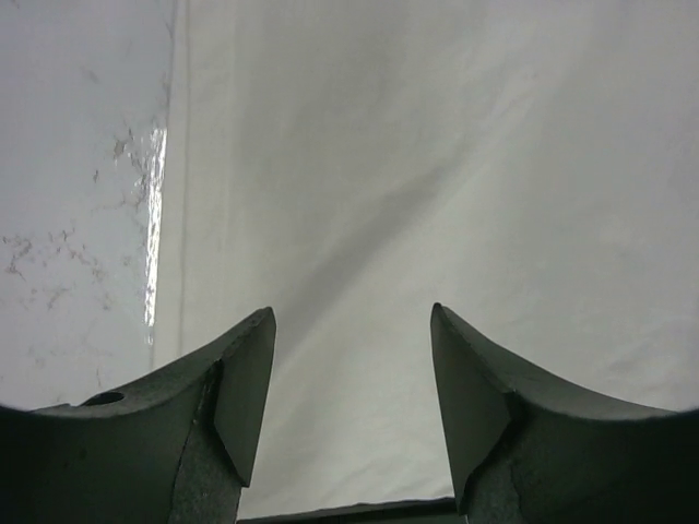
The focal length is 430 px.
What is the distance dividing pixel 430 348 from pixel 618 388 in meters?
0.223

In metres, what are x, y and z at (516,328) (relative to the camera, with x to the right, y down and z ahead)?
(0.138, 0.055, 0.367)

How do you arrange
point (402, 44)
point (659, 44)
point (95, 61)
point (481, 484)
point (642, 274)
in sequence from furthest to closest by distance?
point (642, 274) > point (659, 44) > point (402, 44) > point (95, 61) > point (481, 484)

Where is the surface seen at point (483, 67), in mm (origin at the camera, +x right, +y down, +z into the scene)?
(87, -134, 289)

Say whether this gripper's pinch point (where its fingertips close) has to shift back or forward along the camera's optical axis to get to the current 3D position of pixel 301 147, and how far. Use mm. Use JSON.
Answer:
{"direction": "forward", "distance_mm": 127}

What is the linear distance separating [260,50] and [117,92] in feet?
0.279

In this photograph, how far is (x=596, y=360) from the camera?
40.6 centimetres

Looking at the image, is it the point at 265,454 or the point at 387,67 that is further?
the point at 265,454

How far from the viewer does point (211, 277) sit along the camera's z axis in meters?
0.287

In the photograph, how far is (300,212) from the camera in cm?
28.9

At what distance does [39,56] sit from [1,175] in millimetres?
70

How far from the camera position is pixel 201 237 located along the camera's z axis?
0.277 m

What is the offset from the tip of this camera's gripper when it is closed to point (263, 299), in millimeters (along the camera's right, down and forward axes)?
(-63, 7, 152)

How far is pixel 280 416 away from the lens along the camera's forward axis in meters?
0.335

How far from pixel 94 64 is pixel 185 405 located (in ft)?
0.785

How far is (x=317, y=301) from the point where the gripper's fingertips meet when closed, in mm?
165

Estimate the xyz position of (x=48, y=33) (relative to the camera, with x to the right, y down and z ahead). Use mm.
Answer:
(-163, -123, 225)

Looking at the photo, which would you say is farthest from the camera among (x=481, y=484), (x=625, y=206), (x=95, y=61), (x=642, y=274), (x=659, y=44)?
(x=642, y=274)

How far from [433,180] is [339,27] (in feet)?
0.383

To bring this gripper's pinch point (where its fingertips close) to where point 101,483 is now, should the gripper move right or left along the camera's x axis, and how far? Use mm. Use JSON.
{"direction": "left", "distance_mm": 31}

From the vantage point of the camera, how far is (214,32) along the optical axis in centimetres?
24.4

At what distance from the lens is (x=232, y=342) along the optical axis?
10.8 cm

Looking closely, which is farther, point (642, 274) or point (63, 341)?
point (642, 274)

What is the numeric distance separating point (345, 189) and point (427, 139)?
6.7cm

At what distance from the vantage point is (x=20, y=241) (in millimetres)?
252

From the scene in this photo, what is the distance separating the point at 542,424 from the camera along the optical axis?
2.40 inches

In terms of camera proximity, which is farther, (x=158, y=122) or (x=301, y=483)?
(x=301, y=483)
